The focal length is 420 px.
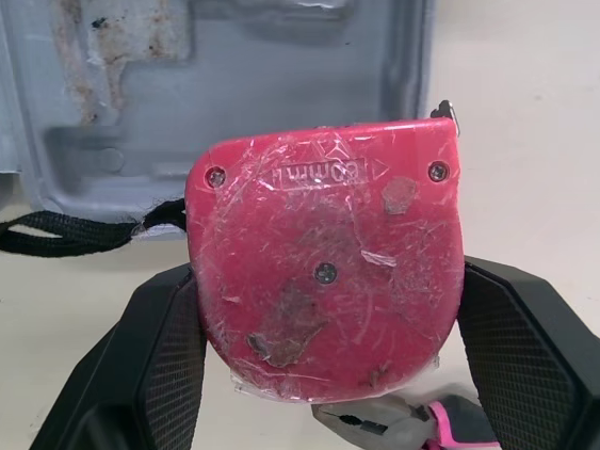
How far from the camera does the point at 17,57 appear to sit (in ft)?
0.388

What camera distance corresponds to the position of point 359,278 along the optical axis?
89mm

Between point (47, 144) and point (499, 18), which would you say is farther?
point (499, 18)

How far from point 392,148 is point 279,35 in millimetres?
67

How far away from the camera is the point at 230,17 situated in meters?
0.128

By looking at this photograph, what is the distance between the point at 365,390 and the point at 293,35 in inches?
4.15

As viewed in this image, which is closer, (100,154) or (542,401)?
(542,401)

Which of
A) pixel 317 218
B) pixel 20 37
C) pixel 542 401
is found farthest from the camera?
pixel 20 37

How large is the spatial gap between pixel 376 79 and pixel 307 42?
2.6cm

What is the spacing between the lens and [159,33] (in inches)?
5.01

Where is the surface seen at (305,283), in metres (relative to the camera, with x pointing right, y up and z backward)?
(0.001, -0.012, -0.088)

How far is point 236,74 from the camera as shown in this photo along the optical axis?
13.5 cm

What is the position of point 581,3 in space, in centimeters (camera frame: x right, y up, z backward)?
(10.2, 8.0, -15.5)

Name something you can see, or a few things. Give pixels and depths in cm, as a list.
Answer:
- red tape measure (326, 270): 8.9 cm
- pliers (412, 447): 19.1 cm

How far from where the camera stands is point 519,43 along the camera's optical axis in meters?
0.155

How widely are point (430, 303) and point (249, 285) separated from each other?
0.126 ft

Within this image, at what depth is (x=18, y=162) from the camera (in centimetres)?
12.5

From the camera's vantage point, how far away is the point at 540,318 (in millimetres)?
70
